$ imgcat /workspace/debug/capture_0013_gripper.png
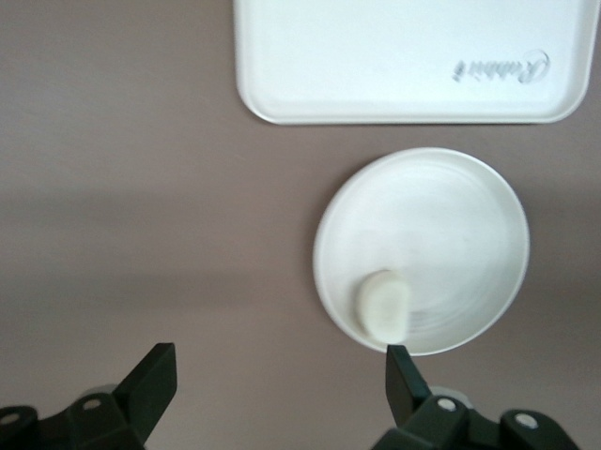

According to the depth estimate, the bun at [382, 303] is 32.1 cm from the camera.
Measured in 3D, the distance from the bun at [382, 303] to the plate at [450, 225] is 10.2 cm.
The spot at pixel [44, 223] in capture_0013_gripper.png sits 33.0 cm from the camera.
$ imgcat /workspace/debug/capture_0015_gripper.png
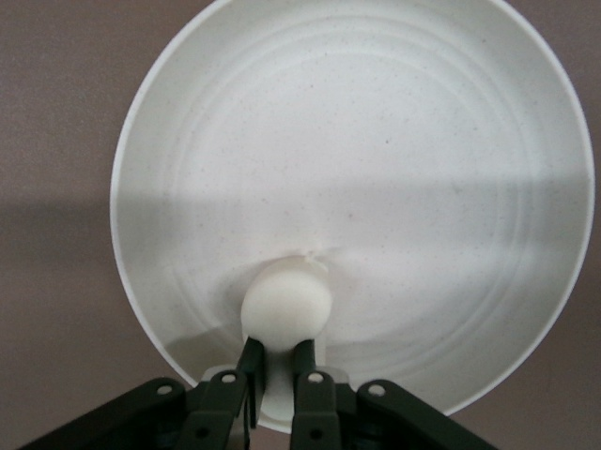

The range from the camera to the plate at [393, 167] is 16.2 cm.
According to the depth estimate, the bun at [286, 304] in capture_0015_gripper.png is 14.3 cm from the camera.
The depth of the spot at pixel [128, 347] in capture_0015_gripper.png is 17.3 cm.
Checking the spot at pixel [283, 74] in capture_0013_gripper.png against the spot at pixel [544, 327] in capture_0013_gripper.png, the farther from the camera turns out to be the spot at pixel [544, 327] in capture_0013_gripper.png.
